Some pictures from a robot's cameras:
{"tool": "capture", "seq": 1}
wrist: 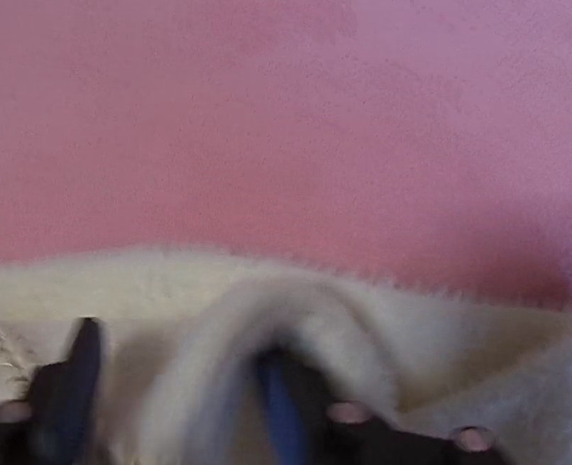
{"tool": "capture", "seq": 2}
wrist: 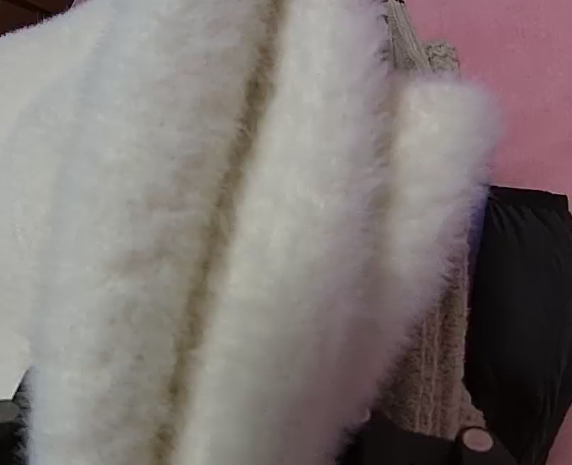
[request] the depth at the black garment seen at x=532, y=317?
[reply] The camera is 16.6 centimetres from the black garment seen at x=532, y=317.
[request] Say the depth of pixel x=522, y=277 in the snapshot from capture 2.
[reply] Roughly 17.5 centimetres.
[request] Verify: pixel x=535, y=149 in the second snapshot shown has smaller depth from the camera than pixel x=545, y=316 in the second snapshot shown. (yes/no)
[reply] no
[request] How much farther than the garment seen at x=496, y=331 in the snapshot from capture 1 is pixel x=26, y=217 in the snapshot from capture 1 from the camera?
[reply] About 9.6 centimetres.
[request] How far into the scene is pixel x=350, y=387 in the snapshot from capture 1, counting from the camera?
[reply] Its depth is about 10.5 centimetres.
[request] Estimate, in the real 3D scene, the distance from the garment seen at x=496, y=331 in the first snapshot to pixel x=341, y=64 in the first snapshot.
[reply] Estimated: 10.3 centimetres.
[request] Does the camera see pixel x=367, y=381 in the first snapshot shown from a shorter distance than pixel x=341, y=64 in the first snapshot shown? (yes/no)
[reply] yes
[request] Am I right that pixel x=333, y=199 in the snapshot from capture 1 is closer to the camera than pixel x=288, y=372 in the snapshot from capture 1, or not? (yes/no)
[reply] no
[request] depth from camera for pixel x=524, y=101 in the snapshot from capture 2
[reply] Around 26.5 centimetres.
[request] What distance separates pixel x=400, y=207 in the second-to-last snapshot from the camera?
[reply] 13.6 centimetres.
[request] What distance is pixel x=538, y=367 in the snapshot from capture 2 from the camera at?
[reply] Close to 15.8 centimetres.
